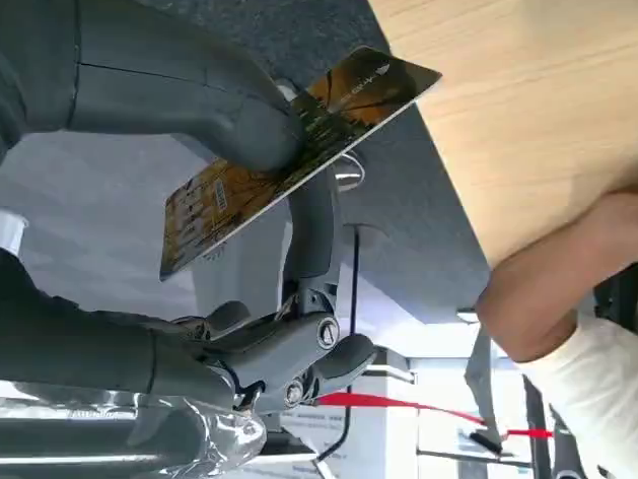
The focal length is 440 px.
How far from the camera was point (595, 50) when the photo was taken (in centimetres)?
26.6

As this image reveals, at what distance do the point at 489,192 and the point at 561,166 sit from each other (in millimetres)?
61

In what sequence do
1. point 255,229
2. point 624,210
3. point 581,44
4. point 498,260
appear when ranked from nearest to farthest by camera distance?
point 581,44 → point 624,210 → point 498,260 → point 255,229

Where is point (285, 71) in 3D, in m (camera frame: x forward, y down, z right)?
(1.425, -0.546, -0.111)

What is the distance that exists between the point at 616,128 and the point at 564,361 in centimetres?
34.0

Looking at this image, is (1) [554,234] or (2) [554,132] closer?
(2) [554,132]

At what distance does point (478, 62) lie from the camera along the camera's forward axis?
276 mm

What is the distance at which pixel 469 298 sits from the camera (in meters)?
3.485

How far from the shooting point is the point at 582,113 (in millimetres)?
314

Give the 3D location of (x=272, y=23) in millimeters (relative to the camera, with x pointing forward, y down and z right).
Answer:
(1250, -619, -135)

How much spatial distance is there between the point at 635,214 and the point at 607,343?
0.849 feet

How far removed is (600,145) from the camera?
1.133 feet

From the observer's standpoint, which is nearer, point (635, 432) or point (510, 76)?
point (510, 76)

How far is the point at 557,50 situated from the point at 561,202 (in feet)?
0.633

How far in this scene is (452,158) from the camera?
0.368 m

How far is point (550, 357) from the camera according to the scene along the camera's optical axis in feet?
1.843

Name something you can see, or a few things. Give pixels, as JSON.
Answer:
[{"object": "orange-brown patterned card", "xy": [317, 141]}]

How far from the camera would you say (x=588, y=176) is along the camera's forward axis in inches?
15.06
